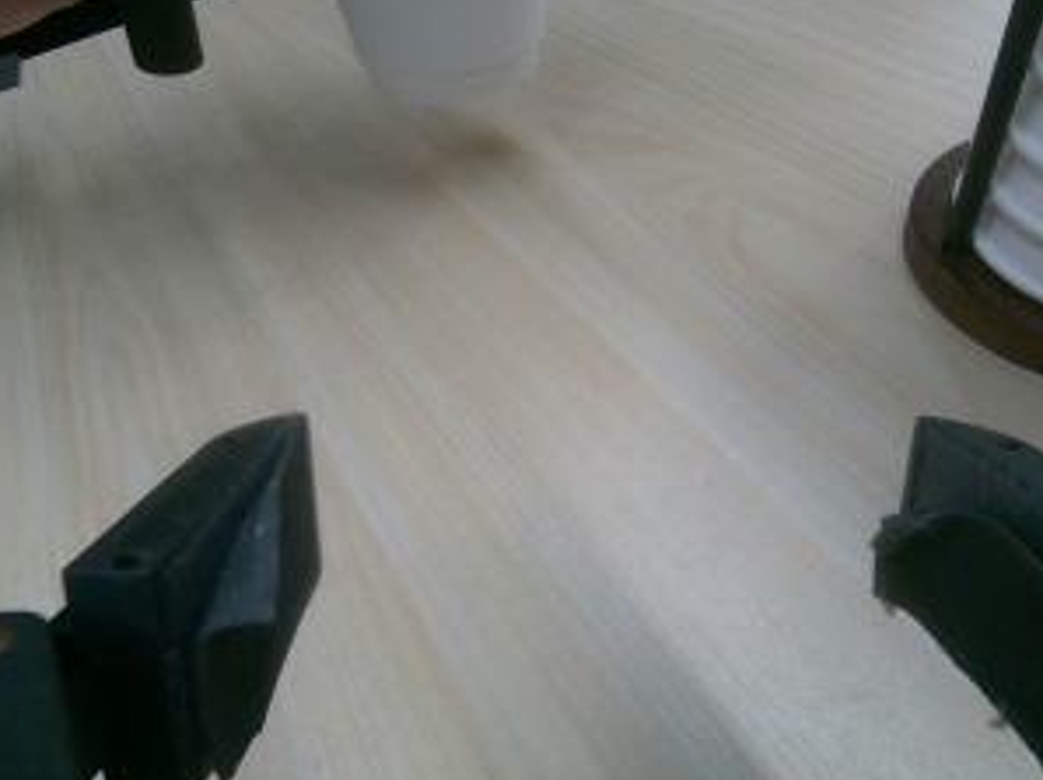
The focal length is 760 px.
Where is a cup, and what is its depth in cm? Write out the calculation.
Location: (442, 36)
Edges: (355, 43), (540, 43)
Apparent size = 540 - 355 = 185 px
Physical size ≈ 6.0 cm
Depth = focal length * physical size / apparent size = 760 * 6.0 / 185 = 24.6 cm
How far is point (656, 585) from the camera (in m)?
0.166
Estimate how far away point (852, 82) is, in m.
0.288
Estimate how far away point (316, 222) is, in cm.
27.4
